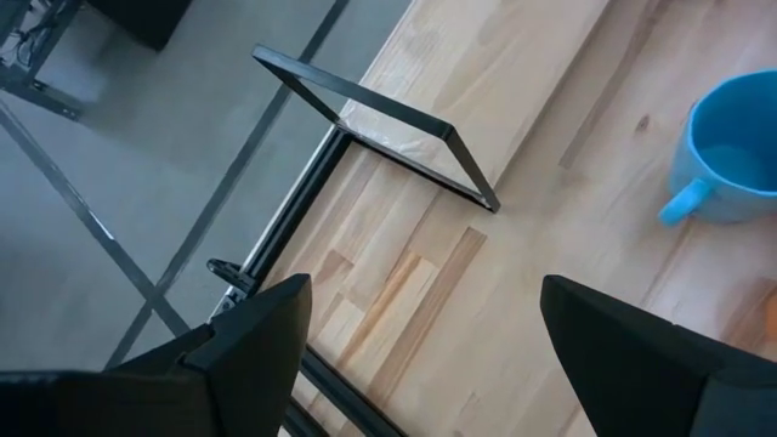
1. Scanning the image from left to right, would you reach the light blue mug before or after the gripper?
After
2. If the handle were knocked straight sideways toward the farther of the photo's left and right edges, which edge would it head for, left or right?
Left
